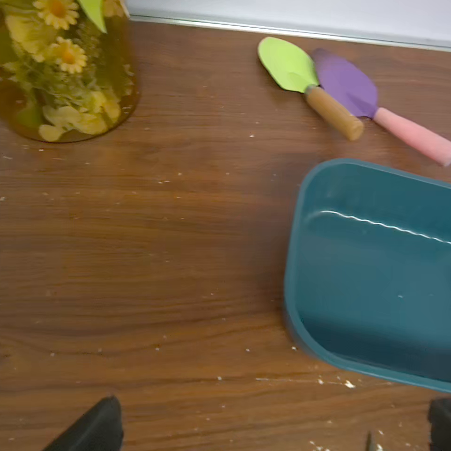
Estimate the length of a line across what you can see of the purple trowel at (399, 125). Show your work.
Physical span ≈ 21.1 cm
Edges: (311, 57), (450, 164)
Apparent span = sqrt((450 - 311)^2 + (164 - 57)^2) = 175 px
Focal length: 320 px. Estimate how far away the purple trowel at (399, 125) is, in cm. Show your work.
Depth = focal length * physical span / apparent span = 320 * 21.1 / 175 = 38.6 cm
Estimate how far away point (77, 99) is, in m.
0.28
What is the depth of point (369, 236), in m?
0.32
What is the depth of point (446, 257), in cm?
32.2
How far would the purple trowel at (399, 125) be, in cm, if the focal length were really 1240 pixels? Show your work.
Depth = focal length * physical span / apparent span = 1240 * 21.1 / 175 = 149.5 cm
